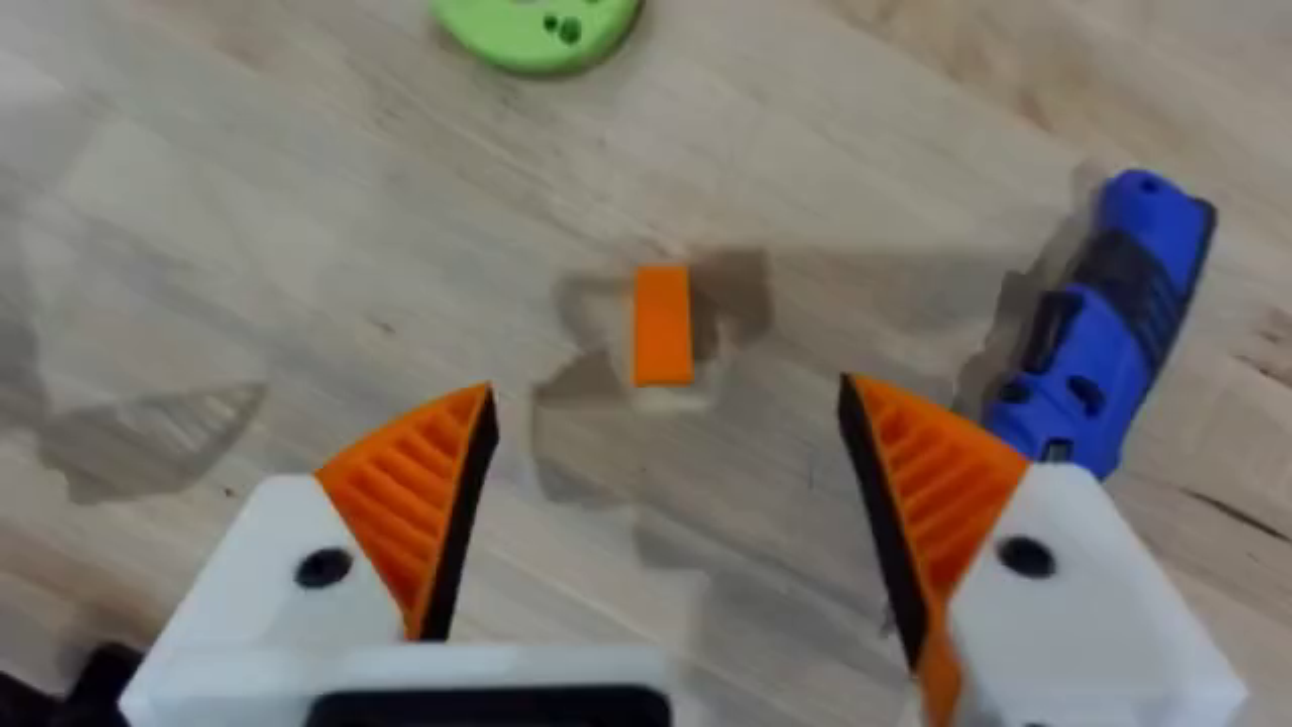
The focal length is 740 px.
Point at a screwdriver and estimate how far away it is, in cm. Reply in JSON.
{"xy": [1103, 332], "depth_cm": 28.6}
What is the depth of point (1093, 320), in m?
0.288
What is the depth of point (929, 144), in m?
0.318
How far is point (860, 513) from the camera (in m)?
0.332
